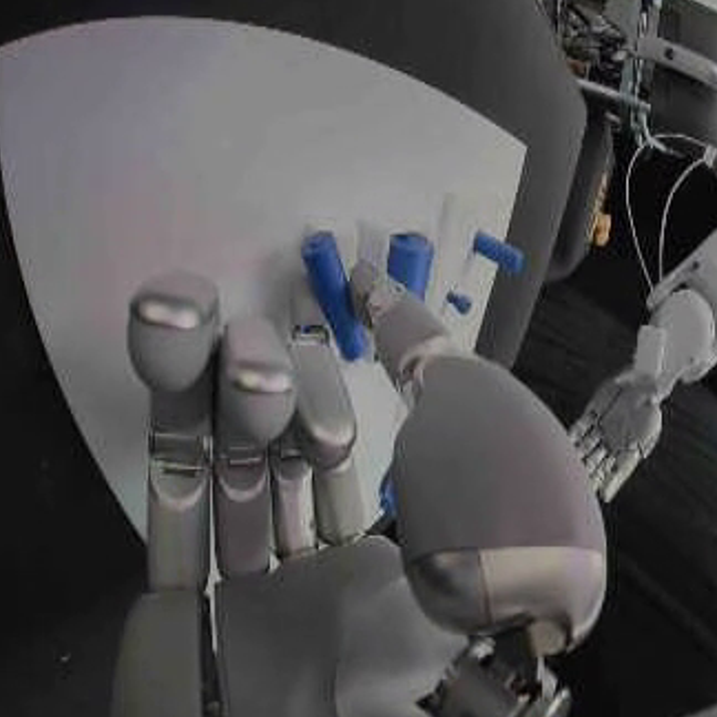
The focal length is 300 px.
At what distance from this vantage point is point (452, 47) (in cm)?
15.1

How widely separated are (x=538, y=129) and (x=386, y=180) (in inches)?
11.33

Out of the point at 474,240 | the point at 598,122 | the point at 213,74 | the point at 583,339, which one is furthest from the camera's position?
the point at 583,339

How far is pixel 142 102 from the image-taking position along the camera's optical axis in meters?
0.069

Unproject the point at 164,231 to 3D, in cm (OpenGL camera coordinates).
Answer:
(-7.1, 3.8, -9.3)

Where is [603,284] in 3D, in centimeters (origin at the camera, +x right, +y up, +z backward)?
(236.5, 59.4, -229.2)

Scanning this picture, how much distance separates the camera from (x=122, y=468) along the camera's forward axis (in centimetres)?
11.1

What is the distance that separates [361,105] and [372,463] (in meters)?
0.246

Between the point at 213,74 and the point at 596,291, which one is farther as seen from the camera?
the point at 596,291

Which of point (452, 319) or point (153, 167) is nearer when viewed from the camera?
point (153, 167)

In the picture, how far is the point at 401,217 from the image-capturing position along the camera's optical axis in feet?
0.588

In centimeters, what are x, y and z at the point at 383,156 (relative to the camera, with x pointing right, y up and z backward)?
(1.4, 8.9, -15.0)

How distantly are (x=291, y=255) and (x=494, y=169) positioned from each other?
8.40 inches

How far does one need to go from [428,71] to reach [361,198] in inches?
3.20

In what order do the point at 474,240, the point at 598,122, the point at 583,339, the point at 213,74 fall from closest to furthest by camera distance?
the point at 213,74, the point at 474,240, the point at 598,122, the point at 583,339

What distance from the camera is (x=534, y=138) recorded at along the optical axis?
11.53 inches

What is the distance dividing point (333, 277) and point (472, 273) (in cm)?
20.1

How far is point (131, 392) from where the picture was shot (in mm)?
104

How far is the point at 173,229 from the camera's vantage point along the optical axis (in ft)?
0.311

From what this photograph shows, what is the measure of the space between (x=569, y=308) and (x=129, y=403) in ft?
9.266

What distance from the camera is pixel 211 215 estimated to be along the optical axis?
0.339 feet

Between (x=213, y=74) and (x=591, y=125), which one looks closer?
(x=213, y=74)

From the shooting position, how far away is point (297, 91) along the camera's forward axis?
10.5 cm
